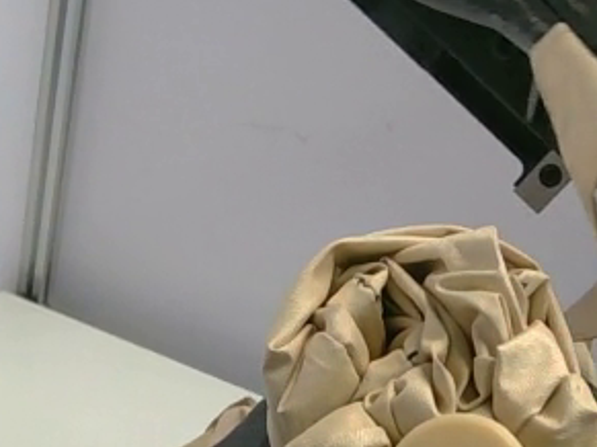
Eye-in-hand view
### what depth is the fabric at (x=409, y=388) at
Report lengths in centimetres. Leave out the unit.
9.2

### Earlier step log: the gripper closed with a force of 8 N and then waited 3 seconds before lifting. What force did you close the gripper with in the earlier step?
I closed the gripper with a force of 8 N.

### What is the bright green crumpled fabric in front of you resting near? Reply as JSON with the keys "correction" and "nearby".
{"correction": "The crumpled fabric is tan, not bright green.", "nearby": "a white surface"}

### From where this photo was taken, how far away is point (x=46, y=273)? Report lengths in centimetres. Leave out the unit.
103.8

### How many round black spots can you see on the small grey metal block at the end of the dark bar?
Just one.

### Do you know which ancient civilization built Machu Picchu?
Machu Picchu was built by the Inca civilization.

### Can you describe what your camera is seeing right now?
A bunched-up piece of shiny tan fabric fills the lower part of my view, with more tan material at the right edge. Behind it is a plain pale wall, with a white surface at the lower left. A dark piece of equipment cuts across the upper right corner.

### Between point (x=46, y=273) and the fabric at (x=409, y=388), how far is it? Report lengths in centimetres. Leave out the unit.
99.8

